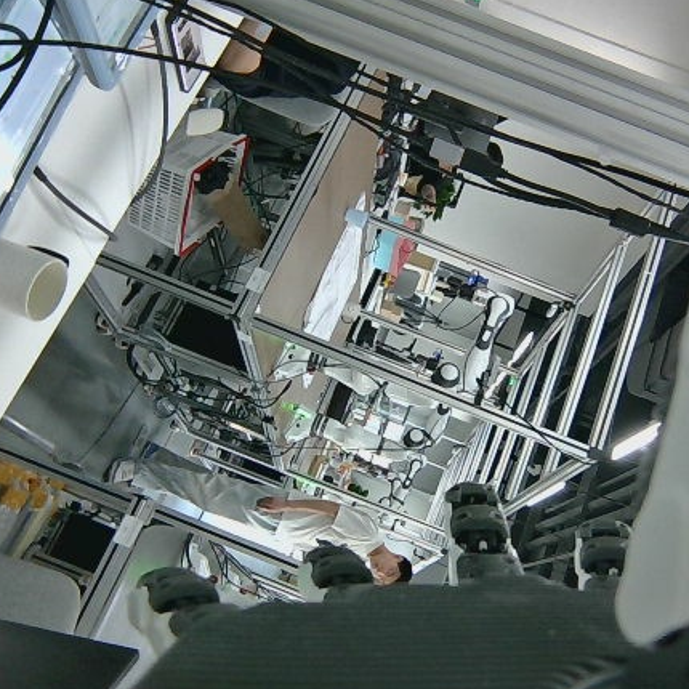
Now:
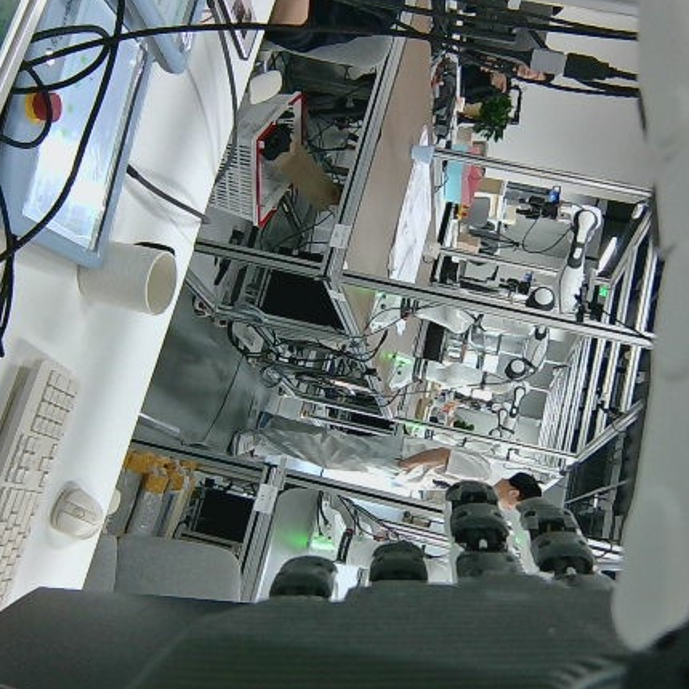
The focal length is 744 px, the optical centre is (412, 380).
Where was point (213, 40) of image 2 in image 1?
[153, 68]
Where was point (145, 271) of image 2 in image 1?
[31, 275]
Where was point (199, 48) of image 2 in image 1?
[137, 72]
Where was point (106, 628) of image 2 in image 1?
out of view
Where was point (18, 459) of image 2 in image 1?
out of view
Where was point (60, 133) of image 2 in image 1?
out of view
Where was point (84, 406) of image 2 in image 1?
out of view
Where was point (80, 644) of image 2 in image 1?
out of view
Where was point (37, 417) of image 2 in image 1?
out of view
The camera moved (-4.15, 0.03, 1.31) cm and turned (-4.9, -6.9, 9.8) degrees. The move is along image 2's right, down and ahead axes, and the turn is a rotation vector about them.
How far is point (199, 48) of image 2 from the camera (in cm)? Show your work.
Same point in image 1: (137, 72)
Lens distortion: small
Without the rotation = (137, 72) rotated by (4.9, 6.9, -9.8) degrees = (174, 54)
Disparity in x = 174 − 199 = -25 px
Pixels from centre = 174 − 412 = -238 px
Depth = (focal length × move right − pixels from centre × move ahead) ÷ disparity = (744 × (-4.15) − (-238) × 1.31) ÷ (-25) = (-3087.6 − (-311.78)) ÷ (-25) = -2775.82 ÷ (-25) = 111.0 cm
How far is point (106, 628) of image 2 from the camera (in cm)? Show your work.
Same point in image 1: out of view, so can't triangulate
Depth by eye ≈ 71.2 cm
